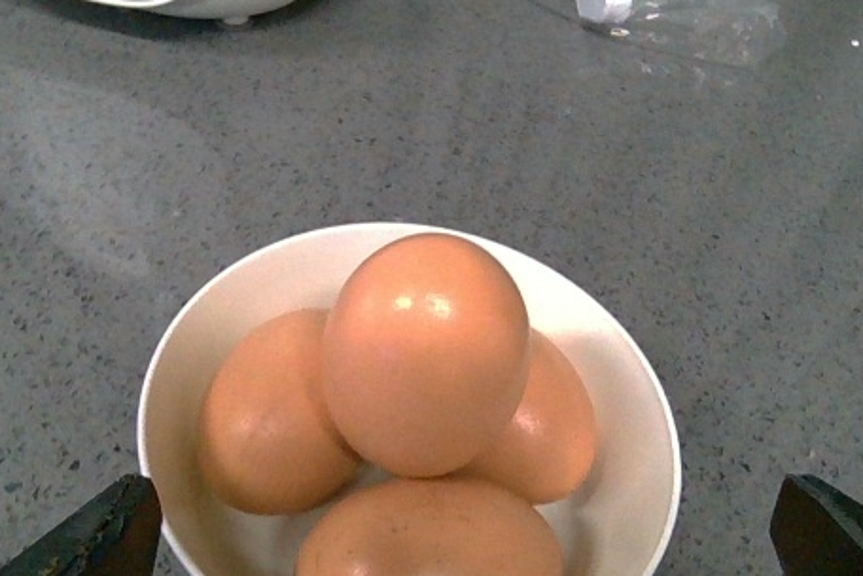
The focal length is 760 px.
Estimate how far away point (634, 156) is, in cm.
32.5
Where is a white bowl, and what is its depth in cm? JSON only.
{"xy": [612, 525], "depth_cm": 16.9}
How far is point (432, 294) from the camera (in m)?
0.134
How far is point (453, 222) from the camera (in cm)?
28.0
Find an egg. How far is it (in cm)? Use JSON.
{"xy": [422, 575], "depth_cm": 14.0}
